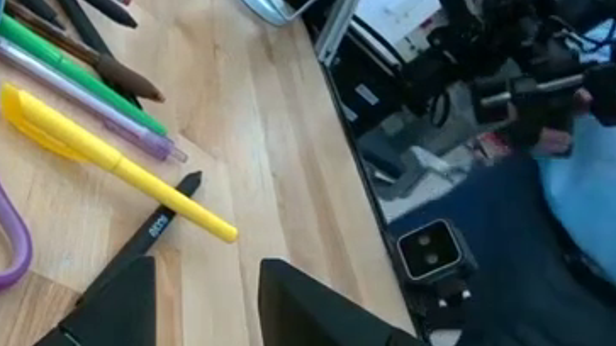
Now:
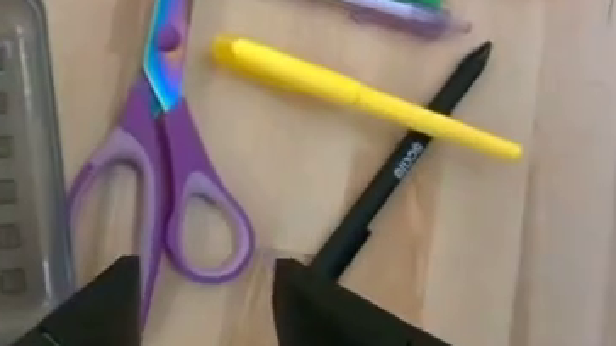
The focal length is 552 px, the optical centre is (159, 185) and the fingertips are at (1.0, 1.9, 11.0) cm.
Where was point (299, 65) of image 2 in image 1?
[73, 123]
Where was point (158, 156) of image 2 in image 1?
out of view
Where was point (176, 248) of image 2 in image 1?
out of view
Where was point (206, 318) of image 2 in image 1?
out of view
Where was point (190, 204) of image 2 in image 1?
out of view
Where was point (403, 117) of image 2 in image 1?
[153, 188]
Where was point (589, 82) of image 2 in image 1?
[262, 221]
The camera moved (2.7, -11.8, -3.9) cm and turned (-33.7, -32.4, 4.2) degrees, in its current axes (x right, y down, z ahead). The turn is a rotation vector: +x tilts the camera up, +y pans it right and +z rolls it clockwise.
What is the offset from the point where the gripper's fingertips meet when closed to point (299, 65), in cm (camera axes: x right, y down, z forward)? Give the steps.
Same point in image 1: (73, 123)
Lens distortion: small
Without the rotation = (73, 123) rotated by (33.7, 32.4, -4.2) degrees = (413, -322)
Shift in y = -322 - 65 = -387 px
Pixels from centre = -322 - 185 = -507 px
Depth = (focal length * move down - pixels from centre * move ahead) / shift = (552 * (-11.8) - (-507) * (-3.9)) / (-387) = (-6513.6 - 1977.3) / (-387) = -8490.9 / (-387) = 21.9 cm
Right of the camera = (x - centre x) * depth / focal length = (299 - 159) * 21.9 / 552 = 5.6 cm
Down from the camera = (y - centre y) * depth / focal length = (65 - 185) * 21.9 / 552 = -4.8 cm
From the fingertips = (right, down, depth) - fingertips = (5.6, -4.8, 21.9) - (1.0, 1.9, 11.0) = (4.6, -6.7, 10.9) cm
Between the fingers? no
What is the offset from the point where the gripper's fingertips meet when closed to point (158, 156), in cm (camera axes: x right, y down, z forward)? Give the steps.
Same point in image 1: out of view, so can't triangulate
Depth ≈ 21.7 cm
Right of the camera = (x - centre x) * depth / focal length = (158 - 159) * 21.7 / 552 = 0.0 cm
Down from the camera = (y - centre y) * depth / focal length = (156 - 185) * 21.7 / 552 = -1.1 cm
From the fingertips = (right, down, depth) - fingertips = (0.0, -1.1, 21.7) - (1.0, 1.9, 11.0) = (-1.0, -3.0, 10.7) cm
Between the fingers? no
